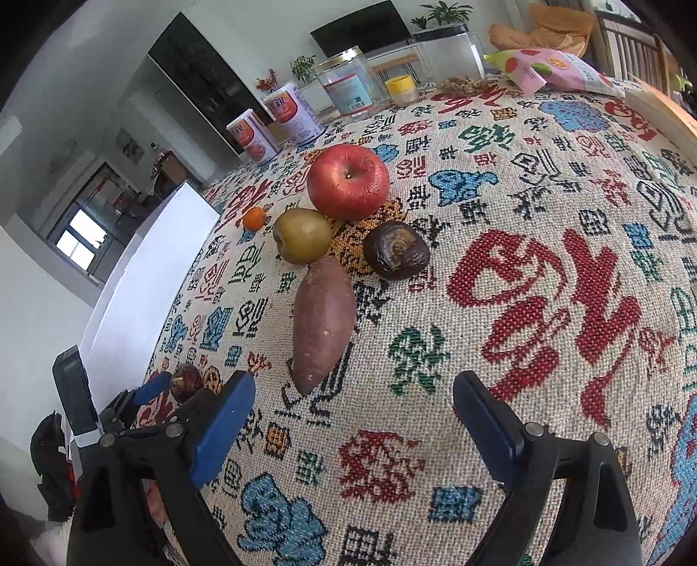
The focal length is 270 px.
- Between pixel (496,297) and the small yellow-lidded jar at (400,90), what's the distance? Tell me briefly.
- Somewhere around 14.5 inches.
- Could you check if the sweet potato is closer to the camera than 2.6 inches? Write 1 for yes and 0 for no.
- 0
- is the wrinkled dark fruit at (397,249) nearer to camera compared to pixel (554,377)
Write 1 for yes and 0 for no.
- 0
